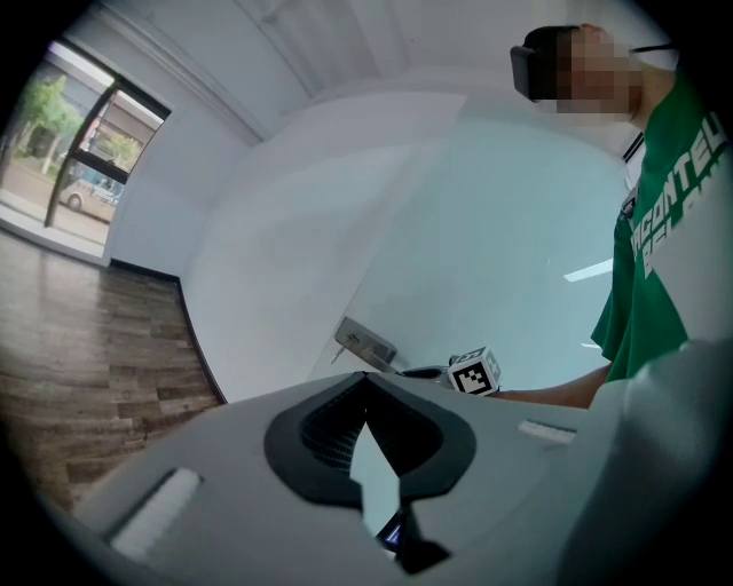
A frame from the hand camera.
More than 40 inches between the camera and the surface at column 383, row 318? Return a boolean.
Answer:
false
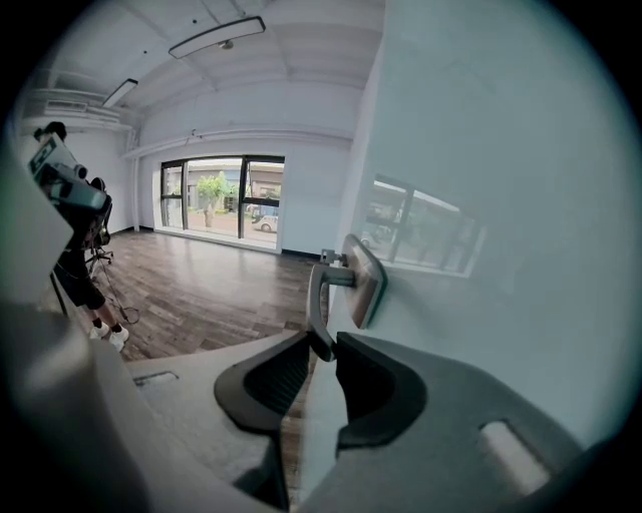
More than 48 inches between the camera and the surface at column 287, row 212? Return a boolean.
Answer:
true
